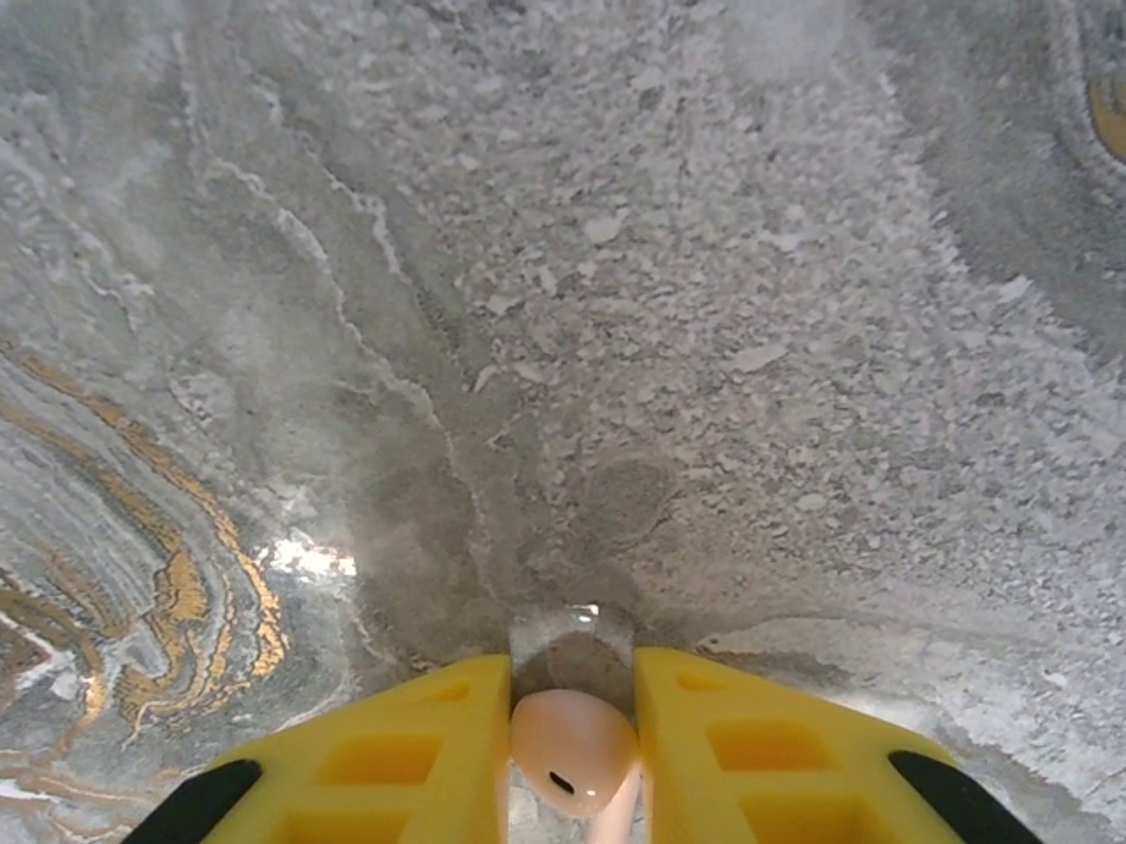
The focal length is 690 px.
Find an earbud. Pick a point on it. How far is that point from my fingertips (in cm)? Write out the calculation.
Where the fingertips would meet: pixel (573, 682), depth ~ 9.4 cm
Earbud: pixel (572, 742), depth ~ 8.7 cm
Forward = object depth - fingertip depth = 8.7 - 9.4 = -0.7 cm
Right of the fingertips ~ 0.0 cm
Down from the fingertips ~ 0.5 cm
Total distance = sqrt(forward**2 + right**2 + down**2) = sqrt((-0.7)**2 + 0.0**2 + 0.5**2) = 0.9 cm
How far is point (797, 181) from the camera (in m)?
0.072
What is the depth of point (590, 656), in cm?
9.2
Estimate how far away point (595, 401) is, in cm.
7.9
